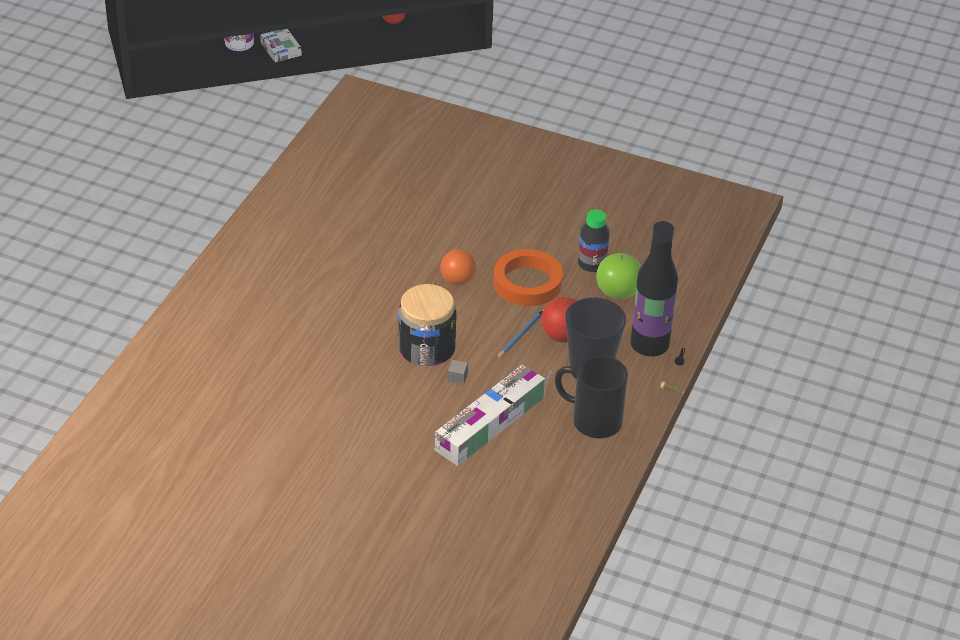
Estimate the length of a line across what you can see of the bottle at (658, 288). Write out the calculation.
True size ≈ 5.8 cm
Opposite edges: (636, 286), (675, 290)
Apparent size = √((675 − 636)² + (290 − 286)²) = 39 px
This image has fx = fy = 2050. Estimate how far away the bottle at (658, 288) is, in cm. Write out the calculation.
Depth = focal length × true size / apparent size = 2050 × 5.8 / 39 = 304.9 cm
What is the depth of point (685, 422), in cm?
415.0
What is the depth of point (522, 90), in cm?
495.6
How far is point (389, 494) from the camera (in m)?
2.899
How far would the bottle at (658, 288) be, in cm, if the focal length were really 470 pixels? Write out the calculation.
Depth = focal length × true size / apparent size = 470 × 5.8 / 39 = 69.9 cm
